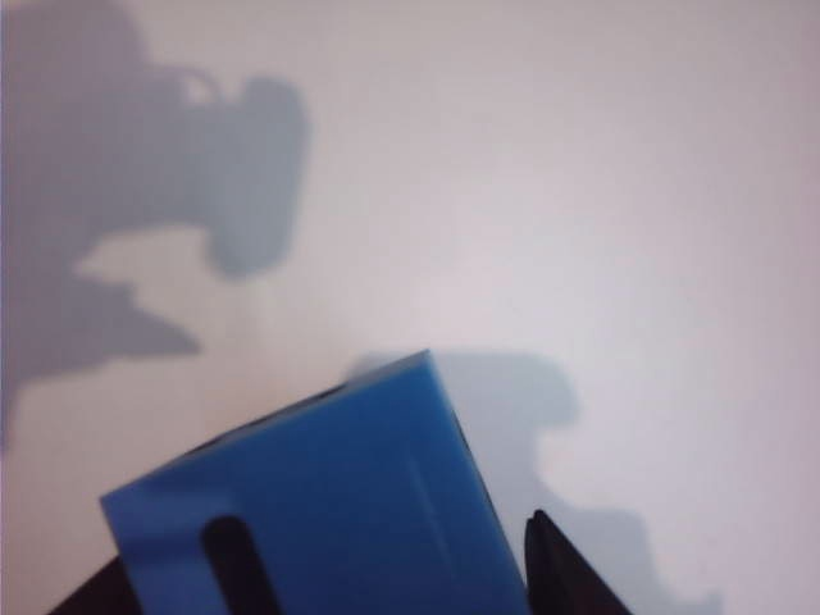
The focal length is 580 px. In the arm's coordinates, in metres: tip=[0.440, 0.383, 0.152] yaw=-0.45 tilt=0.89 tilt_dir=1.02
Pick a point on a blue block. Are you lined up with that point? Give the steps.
Blue block: at (354, 492)
Going straight down, the gripper lands at: (362, 532)
Gap right in the image ≈ -0.001 m
Gap up in the image ≈ 0.005 m
Image right, in the arm's axes = (cos(yaw), sin(yaw)) = (cos(-0.45), sin(-0.45)) = (0.900, -0.435)
Image up, in the arm's axes = (-sin(yaw), cos(yaw)) = (0.435, 0.900)
Move = gap right × image right + gap up × image up = -0.001 × (0.900, -0.435) + 0.005 × (0.435, 0.900) = (0.001, 0.005) m
Target = tip + move = (0.440, 0.383) + (0.001, 0.005) = (0.441, 0.388) m
Length of the move = √(0.001² + 0.005²) = 0.005 m
Lined up (within 0.02 m)? 0.005 < 0.02, so yes
